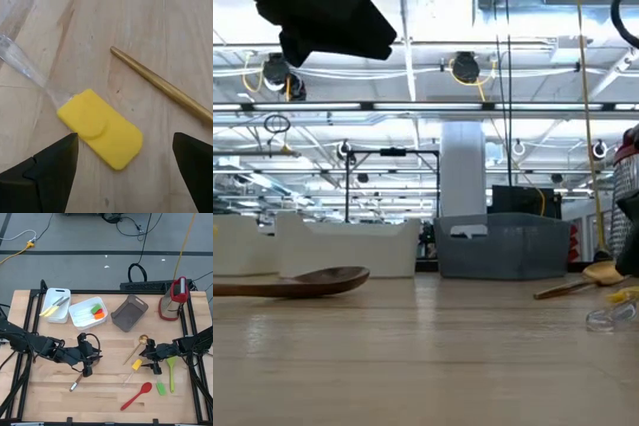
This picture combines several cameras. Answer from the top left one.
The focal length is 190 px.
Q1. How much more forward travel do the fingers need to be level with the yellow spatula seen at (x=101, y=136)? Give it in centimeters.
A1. 1.4 cm

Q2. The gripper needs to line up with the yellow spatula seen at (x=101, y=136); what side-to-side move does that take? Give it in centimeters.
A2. left by 1.4 cm

